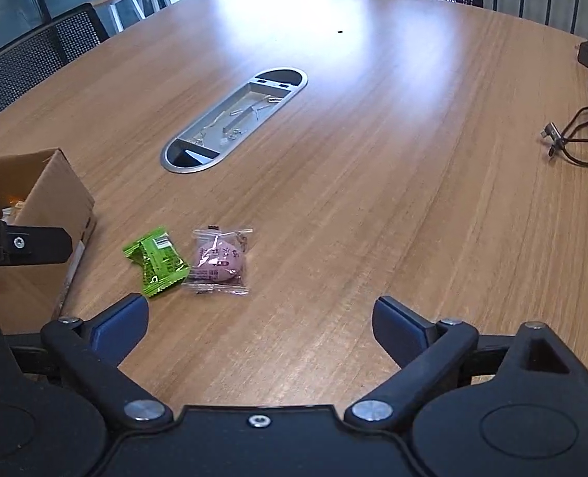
lens-to-point (369, 310) distance ... 296 millimeters
which farther point (264, 30) or point (307, 323) ... point (264, 30)
point (126, 286) distance from viewpoint ... 330 millimeters
depth to point (510, 428) ... 51 millimeters
est. distance point (572, 258) to point (264, 30) ... 650 millimeters
point (572, 258) distance from lens ... 294 millimeters
distance from camera to point (337, 357) ... 274 millimeters
